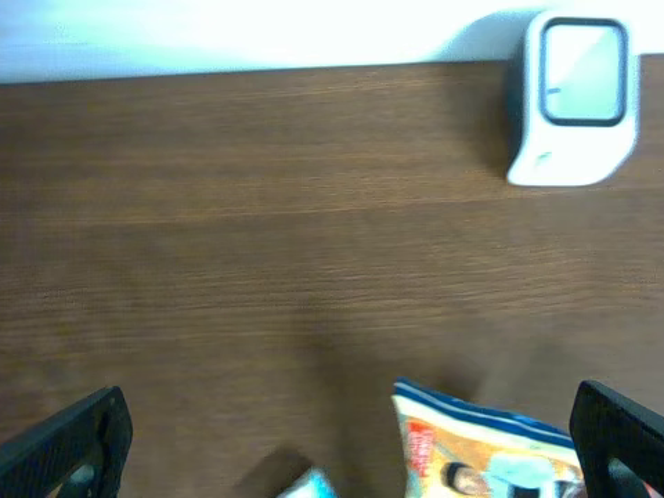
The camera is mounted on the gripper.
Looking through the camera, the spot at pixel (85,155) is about 0.41 m away.
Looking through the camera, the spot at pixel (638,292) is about 0.37 m away.
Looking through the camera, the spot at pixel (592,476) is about 0.08 m away.
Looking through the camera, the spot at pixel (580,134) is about 0.35 m away.
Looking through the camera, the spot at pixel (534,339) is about 0.36 m away.
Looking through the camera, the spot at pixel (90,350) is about 0.36 m away.
